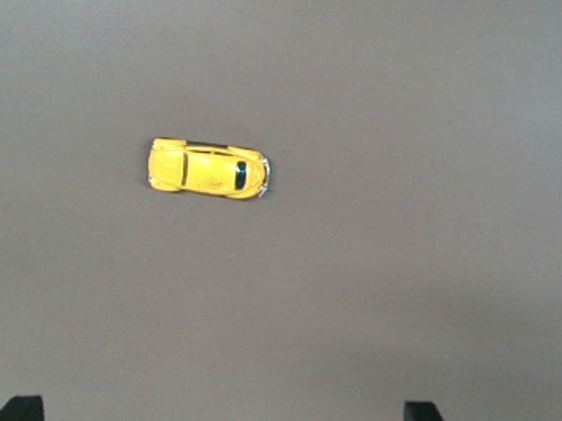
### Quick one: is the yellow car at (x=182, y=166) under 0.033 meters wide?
No.

